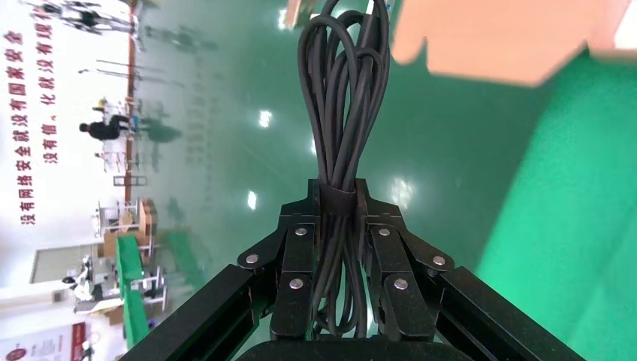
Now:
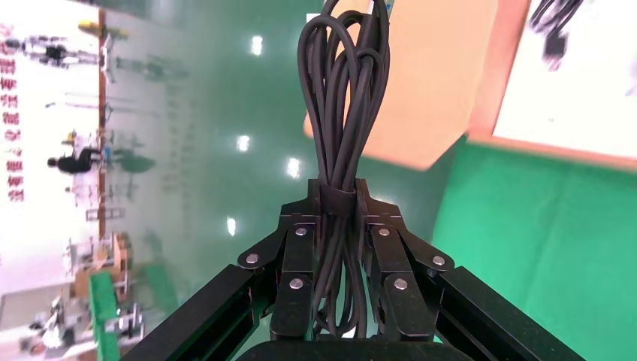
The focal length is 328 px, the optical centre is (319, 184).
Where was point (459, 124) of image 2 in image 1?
[578, 34]
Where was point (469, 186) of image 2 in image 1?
[575, 104]
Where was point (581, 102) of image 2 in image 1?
out of view
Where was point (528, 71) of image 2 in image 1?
out of view
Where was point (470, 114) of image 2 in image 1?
[592, 23]
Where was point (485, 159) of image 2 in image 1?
[599, 74]
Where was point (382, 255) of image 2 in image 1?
on the gripper
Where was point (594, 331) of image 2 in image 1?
out of view
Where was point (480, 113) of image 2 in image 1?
[604, 21]
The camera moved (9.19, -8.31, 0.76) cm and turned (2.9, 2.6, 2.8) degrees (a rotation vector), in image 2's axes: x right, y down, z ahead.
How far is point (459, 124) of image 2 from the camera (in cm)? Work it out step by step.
In image 1: (578, 34)
Lens distortion: small
With the camera's turn undone = (578, 34) rotated by (-2.9, -2.6, -2.8) degrees = (543, 47)
Disparity in x = 543 - 459 = 84 px
Pixels from centre = 543 - 319 = 224 px
Depth = (focal length * move right - pixels from centre * move ahead) / disparity = (328 * 9.19 - 224 * 0.76) / 84 = (3014.32 - 170.24) / 84 = 2844.08 / 84 = 33.9 cm
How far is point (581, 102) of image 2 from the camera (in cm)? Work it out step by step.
In image 1: out of view, so can't triangulate
Depth: about 27.9 cm
